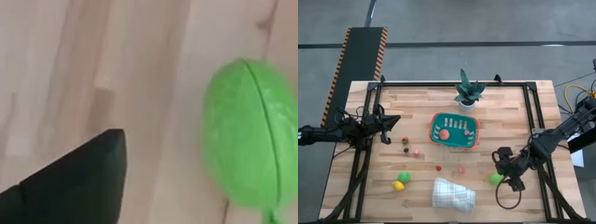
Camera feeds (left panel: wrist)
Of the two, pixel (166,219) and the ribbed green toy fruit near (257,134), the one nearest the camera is the ribbed green toy fruit near (257,134).
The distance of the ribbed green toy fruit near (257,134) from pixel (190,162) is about 63 millimetres.
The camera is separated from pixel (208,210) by 244 millimetres.
